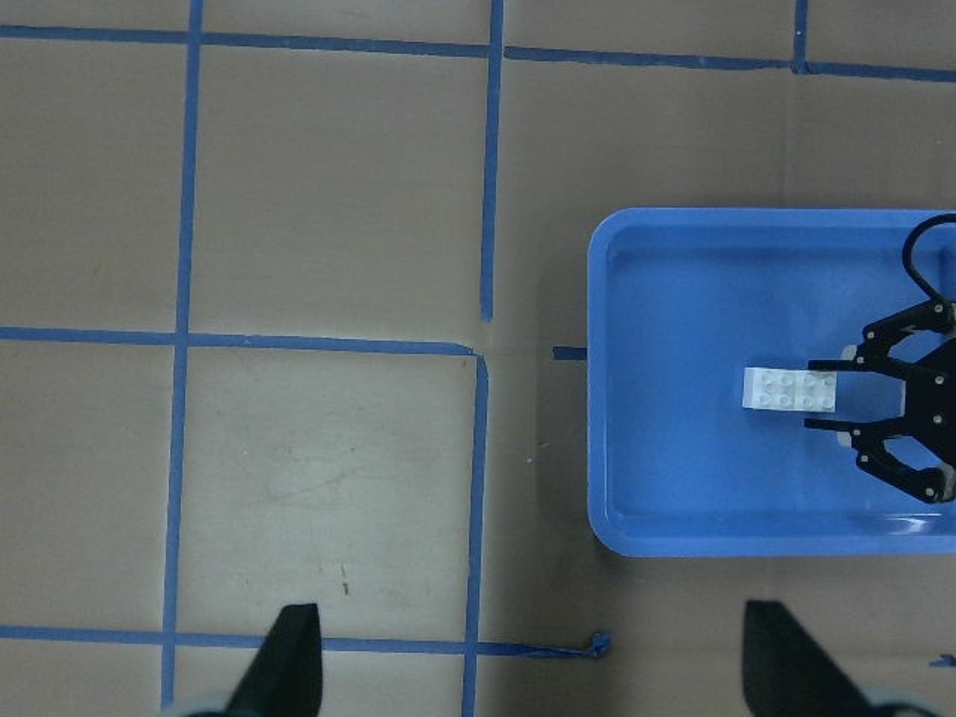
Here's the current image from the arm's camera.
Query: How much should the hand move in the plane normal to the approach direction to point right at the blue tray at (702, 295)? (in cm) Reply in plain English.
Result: It's 16 cm right and 7 cm up.
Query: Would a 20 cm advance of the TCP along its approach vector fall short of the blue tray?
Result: Yes.
